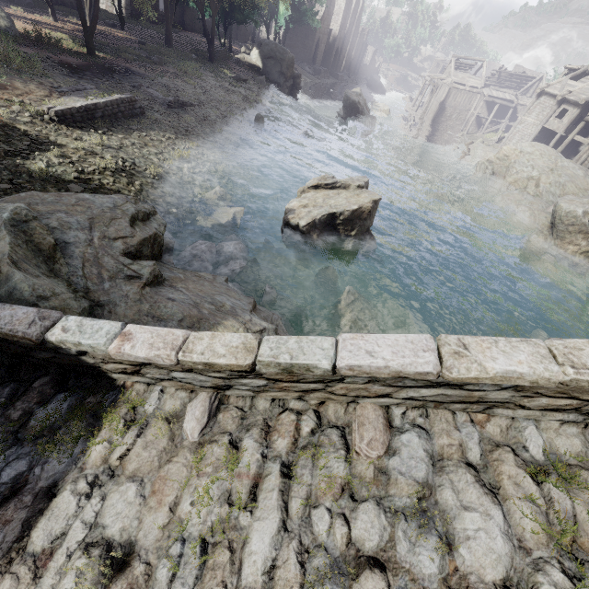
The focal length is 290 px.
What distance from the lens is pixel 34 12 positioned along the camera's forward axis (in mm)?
20391

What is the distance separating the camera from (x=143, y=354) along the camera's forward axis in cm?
267

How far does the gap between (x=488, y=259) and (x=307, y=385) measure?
52.6 feet

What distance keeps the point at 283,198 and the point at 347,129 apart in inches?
741

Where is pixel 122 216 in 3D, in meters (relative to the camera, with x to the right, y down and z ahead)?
(-3.29, -1.49, 5.64)

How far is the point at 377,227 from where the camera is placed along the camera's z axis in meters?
14.0

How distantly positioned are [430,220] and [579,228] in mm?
6428

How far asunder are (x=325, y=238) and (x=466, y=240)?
1033cm

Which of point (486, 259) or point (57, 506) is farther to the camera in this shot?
point (486, 259)

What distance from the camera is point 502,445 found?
2.23m

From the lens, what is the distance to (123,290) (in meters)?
4.41

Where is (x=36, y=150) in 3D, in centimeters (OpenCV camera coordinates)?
(-658, -367, 750)

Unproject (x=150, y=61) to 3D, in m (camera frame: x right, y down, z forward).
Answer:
(-8.60, -13.94, 17.59)

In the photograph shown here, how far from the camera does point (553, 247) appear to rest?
14539mm

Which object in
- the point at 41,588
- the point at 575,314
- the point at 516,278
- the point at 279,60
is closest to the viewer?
the point at 41,588

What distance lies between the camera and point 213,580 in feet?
6.35

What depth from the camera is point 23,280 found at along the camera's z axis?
3410 mm

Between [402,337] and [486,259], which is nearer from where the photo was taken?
[402,337]

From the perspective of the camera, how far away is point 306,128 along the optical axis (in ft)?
68.9

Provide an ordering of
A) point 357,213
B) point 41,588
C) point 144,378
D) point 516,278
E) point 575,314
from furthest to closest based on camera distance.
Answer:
point 516,278, point 575,314, point 357,213, point 144,378, point 41,588

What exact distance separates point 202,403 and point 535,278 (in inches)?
683

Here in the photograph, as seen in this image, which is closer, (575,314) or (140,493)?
(140,493)

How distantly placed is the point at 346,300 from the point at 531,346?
6.05 meters
